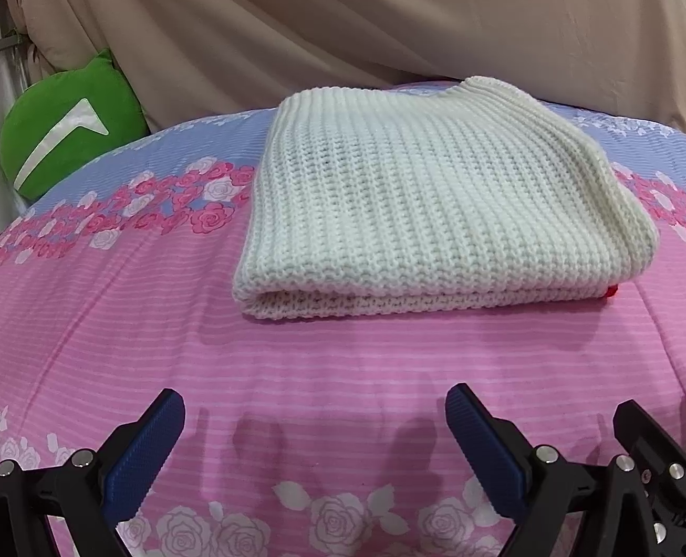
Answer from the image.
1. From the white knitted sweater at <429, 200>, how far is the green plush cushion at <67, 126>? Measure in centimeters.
About 72.8 centimeters apart.
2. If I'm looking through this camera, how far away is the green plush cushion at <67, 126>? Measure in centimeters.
About 43.8 centimeters from the camera.
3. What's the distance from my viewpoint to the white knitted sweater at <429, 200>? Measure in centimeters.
Around 15.0 centimeters.
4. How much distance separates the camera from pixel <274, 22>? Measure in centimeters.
That's 41.2 centimeters.
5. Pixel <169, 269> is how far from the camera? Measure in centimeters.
Its depth is about 20.7 centimeters.
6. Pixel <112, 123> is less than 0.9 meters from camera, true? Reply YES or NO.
YES
